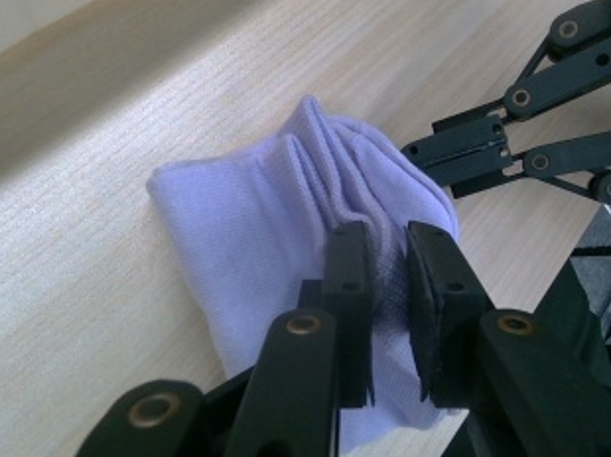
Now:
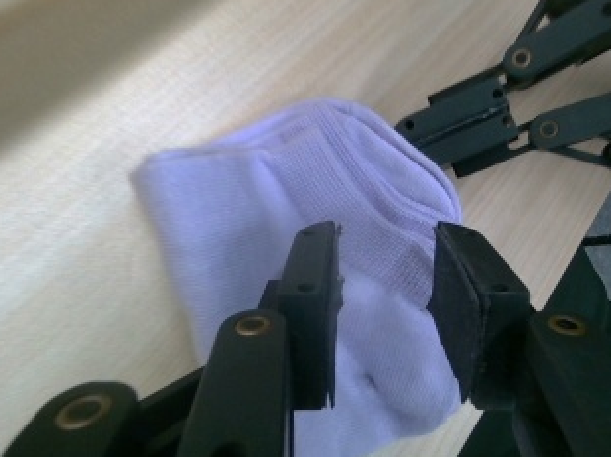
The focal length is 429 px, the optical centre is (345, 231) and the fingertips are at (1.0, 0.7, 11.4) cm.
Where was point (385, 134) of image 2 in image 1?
[389, 153]
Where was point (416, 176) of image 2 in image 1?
[417, 192]
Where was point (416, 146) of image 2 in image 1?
[418, 167]
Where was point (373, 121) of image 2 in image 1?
[379, 140]
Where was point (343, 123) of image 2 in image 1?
[352, 140]
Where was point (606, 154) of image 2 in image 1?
[590, 188]
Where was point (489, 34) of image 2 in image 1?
[493, 58]
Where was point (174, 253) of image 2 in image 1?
[184, 254]
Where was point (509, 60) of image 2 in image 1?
[509, 98]
